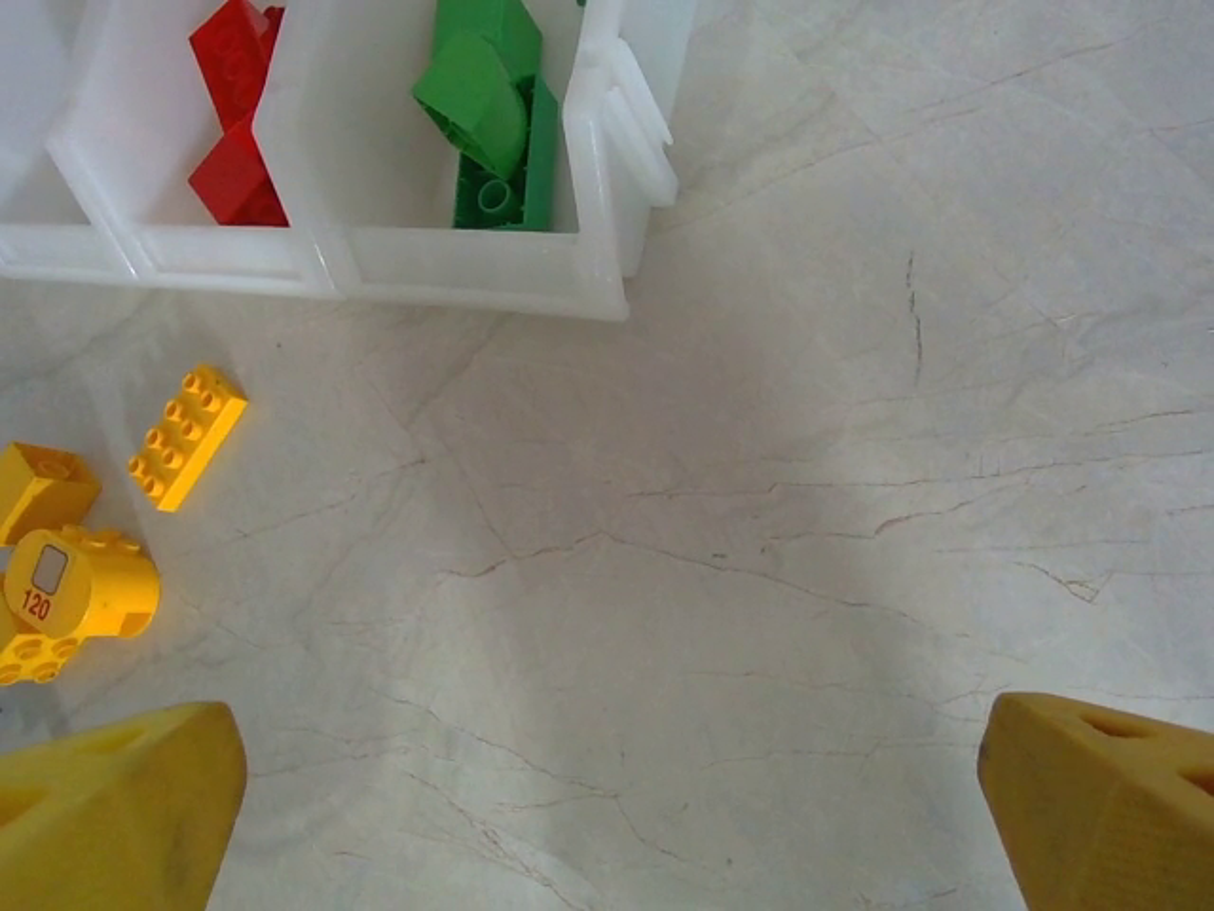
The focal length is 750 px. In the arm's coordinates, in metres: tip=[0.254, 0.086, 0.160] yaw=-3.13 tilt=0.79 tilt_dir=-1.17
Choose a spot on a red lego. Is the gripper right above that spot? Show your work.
Red lego: at (230, 46)
Going straight down, the gripper lands at: (786, 685)
Offset right in the image ≈ -0.207 m
Offset up in the image ≈ 0.264 m
Image right, in the arm's axes = (cos(yaw), sin(yaw)) = (cos(-3.13), sin(-3.13)) = (-1.000, -0.012)
Image up, in the arm's axes = (-sin(yaw), cos(yaw)) = (0.012, -1.000)
Move = offset right × image right + offset up × image up = -0.207 × (-1.000, -0.012) + 0.264 × (0.012, -1.000) = (0.210, -0.262) m
Goal = tip + move = (0.254, 0.086) + (0.210, -0.262) = (0.464, -0.176) m
Distance to move = √(0.210² + (-0.262)²) = 0.336 m
Lined up (within 0.02 m)? 0.336 ≥ 0.02, so no
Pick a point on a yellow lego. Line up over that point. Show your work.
Yellow lego: at (179, 450)
Going straight down, the gripper lands at: (786, 685)
Offset right in the image ≈ -0.263 m
Offset up in the image ≈ 0.101 m
Image right, in the arm's axes = (cos(yaw), sin(yaw)) = (cos(-3.13), sin(-3.13)) = (-1.000, -0.012)
Image up, in the arm's axes = (-sin(yaw), cos(yaw)) = (0.012, -1.000)
Move = offset right × image right + offset up × image up = -0.263 × (-1.000, -0.012) + 0.101 × (0.012, -1.000) = (0.264, -0.098) m
Goal = tip + move = (0.254, 0.086) + (0.264, -0.098) = (0.518, -0.012) m
Distance to move = √(0.264² + (-0.098)²) = 0.282 m
Already lined up (within 0.02 m)? 0.282 ≥ 0.02, so no
